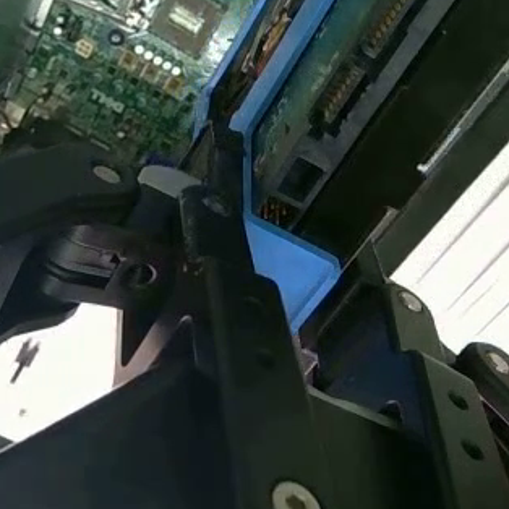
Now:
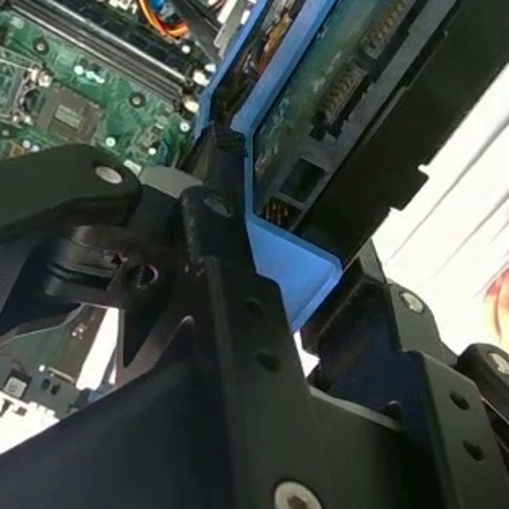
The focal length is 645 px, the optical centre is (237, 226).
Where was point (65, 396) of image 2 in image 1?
hidden
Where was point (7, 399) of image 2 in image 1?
hidden
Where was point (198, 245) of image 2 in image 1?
on the gripper
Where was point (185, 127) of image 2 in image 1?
hidden
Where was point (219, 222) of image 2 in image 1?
on the gripper
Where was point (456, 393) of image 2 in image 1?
on the gripper
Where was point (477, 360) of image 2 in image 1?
on the gripper
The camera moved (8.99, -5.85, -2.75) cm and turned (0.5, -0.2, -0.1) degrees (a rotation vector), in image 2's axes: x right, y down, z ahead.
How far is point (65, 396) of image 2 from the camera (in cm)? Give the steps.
In image 1: hidden, so can't triangulate
Estimated depth ≈ 43.3 cm
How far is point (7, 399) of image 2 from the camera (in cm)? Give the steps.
In image 1: hidden, so can't triangulate
Estimated depth ≈ 40.4 cm
